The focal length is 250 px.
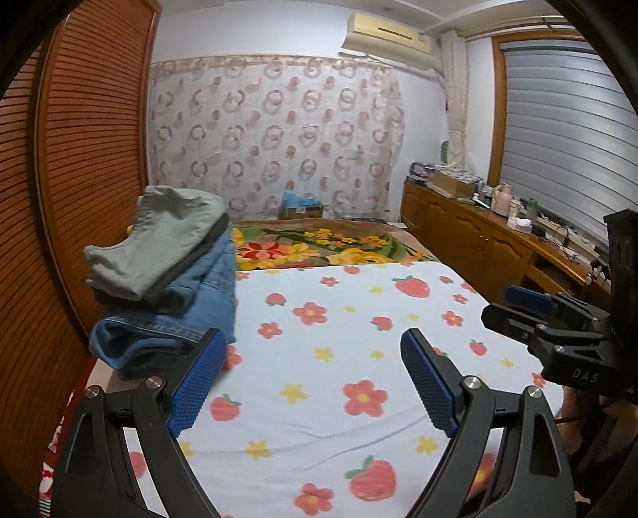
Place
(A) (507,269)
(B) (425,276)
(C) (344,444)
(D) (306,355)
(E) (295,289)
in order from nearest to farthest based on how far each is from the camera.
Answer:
(C) (344,444) < (D) (306,355) < (E) (295,289) < (B) (425,276) < (A) (507,269)

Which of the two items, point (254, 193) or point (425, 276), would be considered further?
point (254, 193)

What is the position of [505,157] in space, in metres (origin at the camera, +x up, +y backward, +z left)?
(0.916, -1.429, -1.582)

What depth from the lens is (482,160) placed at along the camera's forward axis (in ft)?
5.266

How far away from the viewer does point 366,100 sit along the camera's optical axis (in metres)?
1.788

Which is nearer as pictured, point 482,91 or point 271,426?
point 271,426

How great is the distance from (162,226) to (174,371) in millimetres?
298

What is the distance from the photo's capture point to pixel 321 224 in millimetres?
1486

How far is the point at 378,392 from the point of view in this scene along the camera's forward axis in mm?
263

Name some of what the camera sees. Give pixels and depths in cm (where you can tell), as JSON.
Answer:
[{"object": "wooden cabinet", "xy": [499, 247], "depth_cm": 120.8}, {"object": "wooden slatted wardrobe", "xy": [72, 179]}, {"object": "flowered blanket", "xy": [319, 247], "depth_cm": 126.2}]

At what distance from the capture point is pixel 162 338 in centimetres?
20.1

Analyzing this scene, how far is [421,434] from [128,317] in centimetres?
33.1

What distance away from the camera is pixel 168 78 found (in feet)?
4.507

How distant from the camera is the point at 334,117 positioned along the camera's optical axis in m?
1.843

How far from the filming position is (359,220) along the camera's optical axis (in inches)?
88.16

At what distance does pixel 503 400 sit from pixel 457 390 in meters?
0.019

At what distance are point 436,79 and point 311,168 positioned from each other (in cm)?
165.2

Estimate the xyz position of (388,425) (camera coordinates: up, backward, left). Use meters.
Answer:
(-0.171, -0.222, -0.083)
